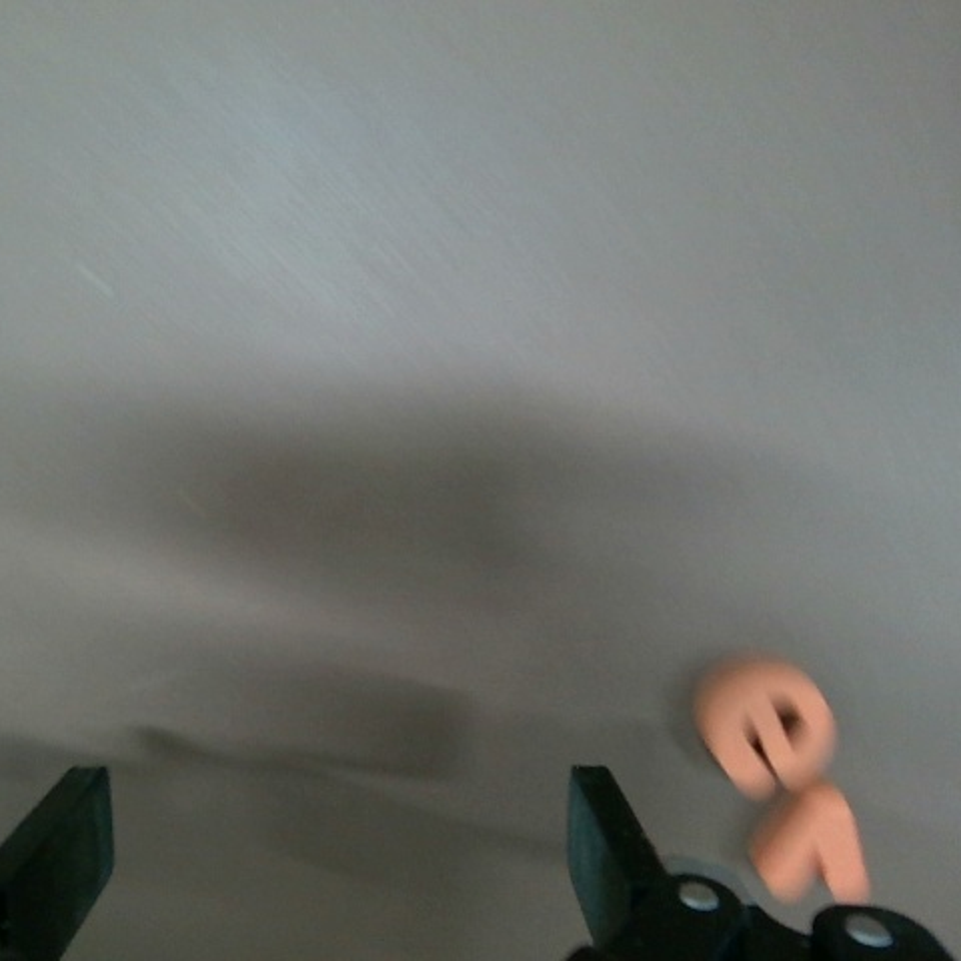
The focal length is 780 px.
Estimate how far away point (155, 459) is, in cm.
15.5
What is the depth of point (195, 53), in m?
0.14
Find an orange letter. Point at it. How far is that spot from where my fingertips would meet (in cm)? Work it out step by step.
Where the fingertips would meet: at (341, 782), depth: about 16.4 cm
Orange letter: at (765, 721), depth: about 16.0 cm
Ahead = object depth - fingertip depth = 16.0 - 16.4 = -0.4 cm
Right of the fingertips: about 8.8 cm
Down from the fingertips: about -1.4 cm
Total distance = sqrt(ahead^2 + right^2 + down^2) = sqrt((-0.4)^2 + 8.8^2 + (-1.4)^2) = 8.9 cm
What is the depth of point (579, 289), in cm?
15.1
